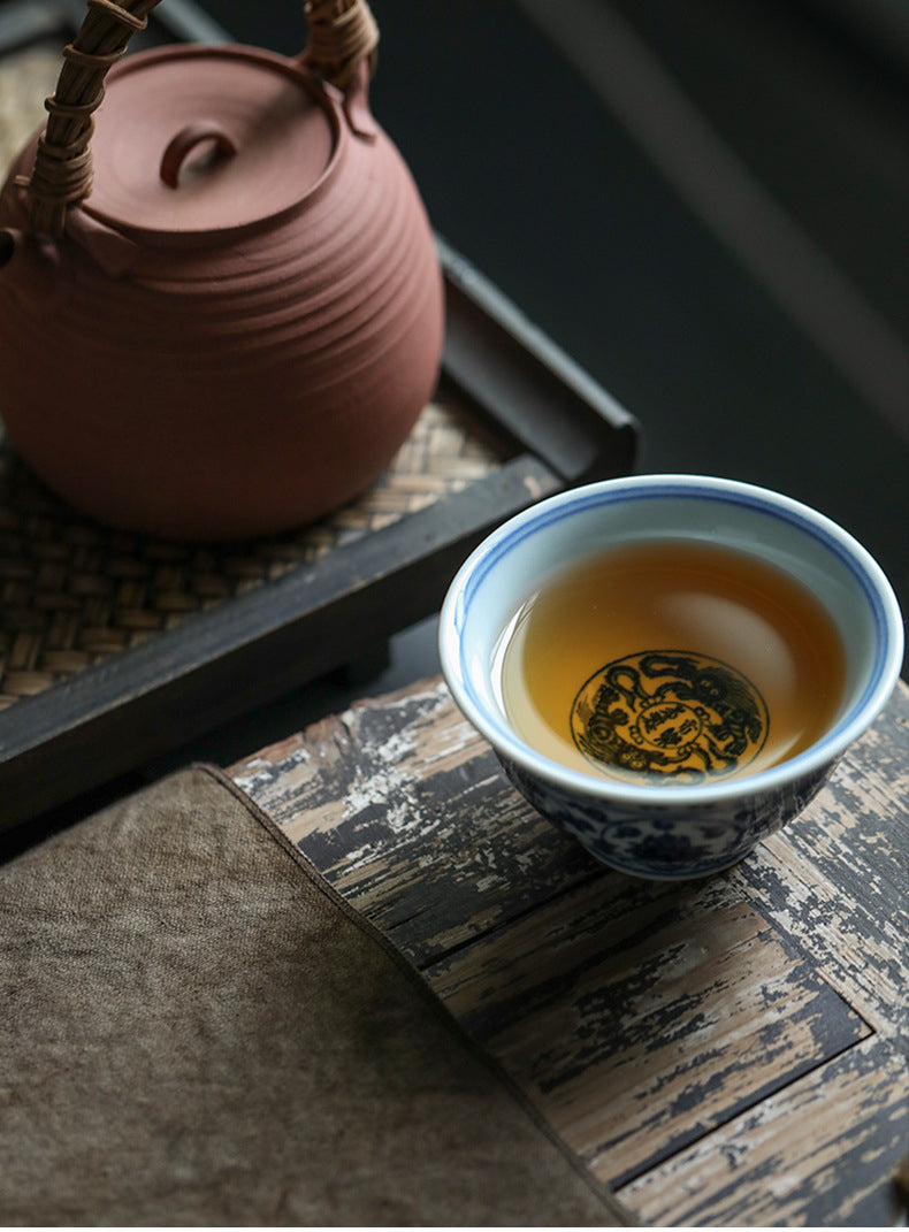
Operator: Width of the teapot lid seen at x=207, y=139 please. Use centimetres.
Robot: Approx. 6.3 cm
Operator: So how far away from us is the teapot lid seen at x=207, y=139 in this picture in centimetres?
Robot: Approx. 53.5 cm
